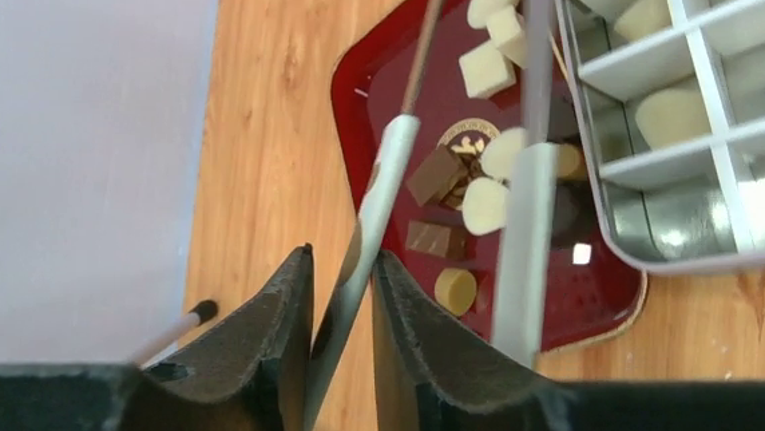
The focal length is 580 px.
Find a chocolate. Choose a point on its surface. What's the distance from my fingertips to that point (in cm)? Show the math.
Where the fingertips would meet: at (343, 259), depth ≈ 14.9 cm
Chocolate: at (439, 240), depth ≈ 34.0 cm
Forward = object depth - fingertip depth = 34.0 - 14.9 = 19.1 cm
Right of the fingertips ≈ 5.4 cm
Down from the fingertips ≈ 1.1 cm
Distance = √(forward² + right² + down²) = √(19.1² + 5.4² + 1.1²) = 19.9 cm
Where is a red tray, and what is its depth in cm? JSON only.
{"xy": [595, 289], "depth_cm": 28.0}
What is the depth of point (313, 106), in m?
0.477
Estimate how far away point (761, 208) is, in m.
0.232
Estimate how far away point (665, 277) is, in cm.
26.2
